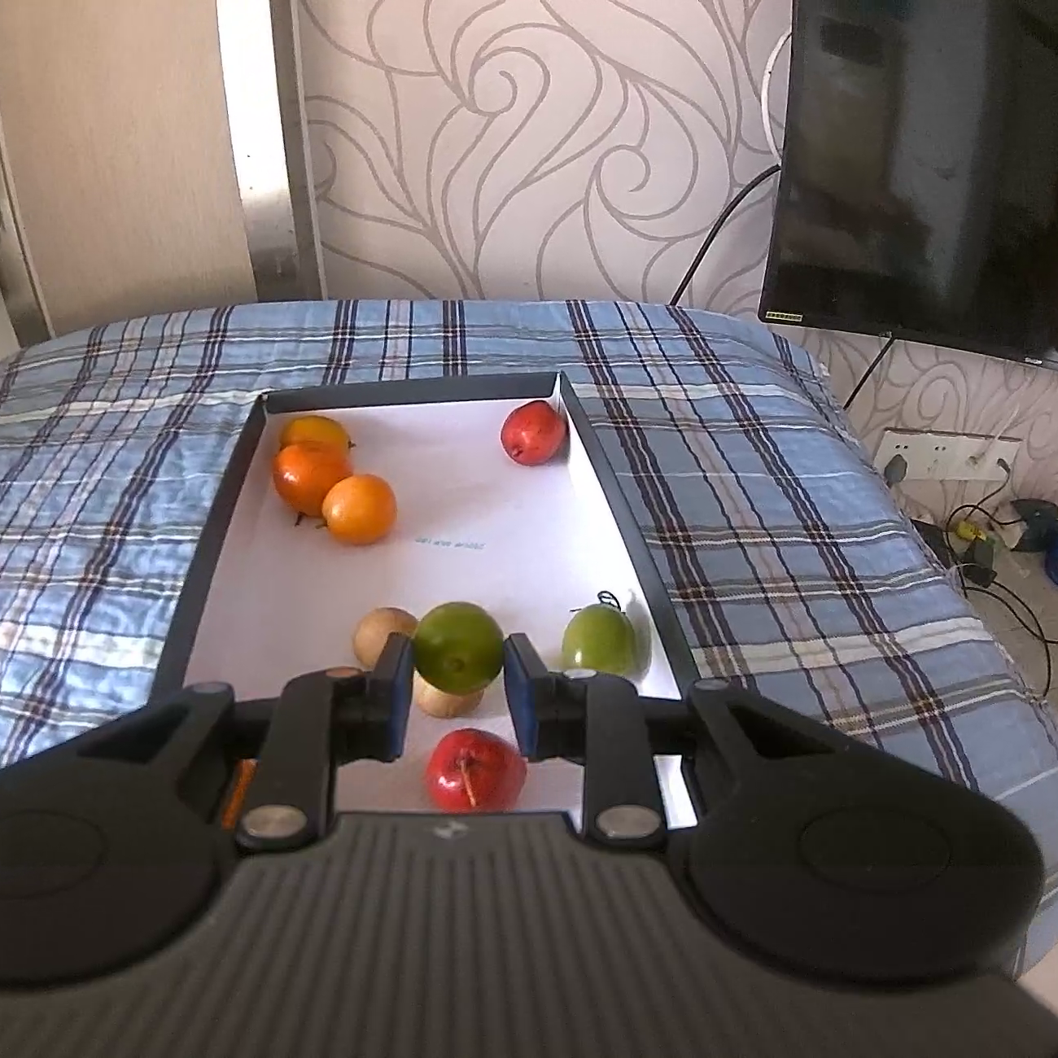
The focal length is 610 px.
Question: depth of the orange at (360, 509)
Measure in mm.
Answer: 267 millimeters

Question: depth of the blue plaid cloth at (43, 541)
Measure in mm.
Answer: 295 millimeters

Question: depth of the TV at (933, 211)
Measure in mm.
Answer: 419 millimeters

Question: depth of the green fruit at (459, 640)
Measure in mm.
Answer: 135 millimeters

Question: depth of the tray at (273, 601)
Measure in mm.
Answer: 258 millimeters

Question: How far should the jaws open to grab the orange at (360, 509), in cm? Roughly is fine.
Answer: 3 centimeters

